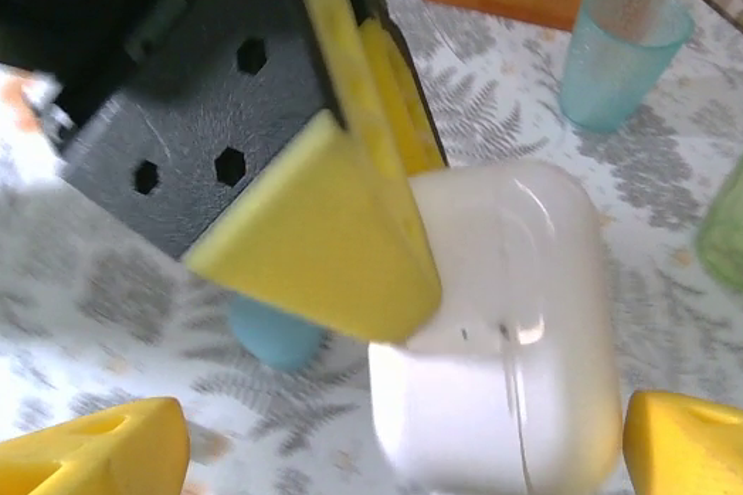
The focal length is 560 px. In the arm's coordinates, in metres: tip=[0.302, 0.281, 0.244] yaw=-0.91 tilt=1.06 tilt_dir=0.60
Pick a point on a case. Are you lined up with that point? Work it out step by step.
Case: at (509, 353)
Where the gripper would land if lowered vertically: (406, 422)
Error right in the image ~ 0.016 m
Error up in the image ~ 0.007 m
Image right, in the arm's axes = (cos(yaw), sin(yaw)) = (cos(-0.91), sin(-0.91)) = (0.614, -0.790)
Image up, in the arm's axes = (-sin(yaw), cos(yaw)) = (0.790, 0.614)
Move = error right * image right + error up * image up = 0.016 * (0.614, -0.790) + 0.007 * (0.790, 0.614) = (0.015, -0.008) m
Target = tip + move = (0.302, 0.281) + (0.015, -0.008) = (0.317, 0.273) m
Distance to move = sqrt(0.015**2 + (-0.008)**2) = 0.017 m
Lined up (within 0.02 m)? 0.017 < 0.02, so yes
